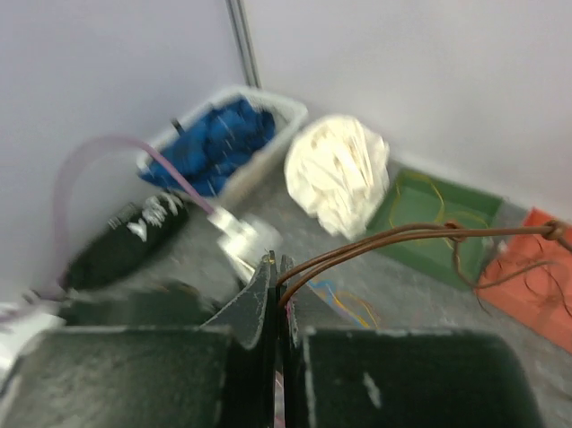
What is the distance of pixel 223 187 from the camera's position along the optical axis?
2.213 ft

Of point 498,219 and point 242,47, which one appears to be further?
point 242,47

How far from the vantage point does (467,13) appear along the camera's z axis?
21.42 inches

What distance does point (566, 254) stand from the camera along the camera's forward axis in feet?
2.002

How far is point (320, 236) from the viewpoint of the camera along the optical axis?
71.0 cm

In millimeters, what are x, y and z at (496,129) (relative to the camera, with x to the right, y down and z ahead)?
(388, -156, 645)

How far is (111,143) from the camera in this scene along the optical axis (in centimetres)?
73.6

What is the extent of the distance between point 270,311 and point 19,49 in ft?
2.241

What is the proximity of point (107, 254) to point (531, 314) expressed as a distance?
75.5cm

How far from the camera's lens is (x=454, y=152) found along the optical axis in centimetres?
73.3

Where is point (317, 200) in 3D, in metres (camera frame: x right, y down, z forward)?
(0.064, -0.027, 0.716)

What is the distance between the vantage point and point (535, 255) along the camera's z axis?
618 mm

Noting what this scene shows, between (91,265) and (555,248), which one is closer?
(555,248)

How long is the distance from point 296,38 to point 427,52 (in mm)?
297

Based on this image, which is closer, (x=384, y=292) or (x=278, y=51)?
(x=384, y=292)

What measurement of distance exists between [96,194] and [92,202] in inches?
0.80

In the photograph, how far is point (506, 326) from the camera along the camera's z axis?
21.82 inches

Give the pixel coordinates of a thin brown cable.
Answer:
(384,240)
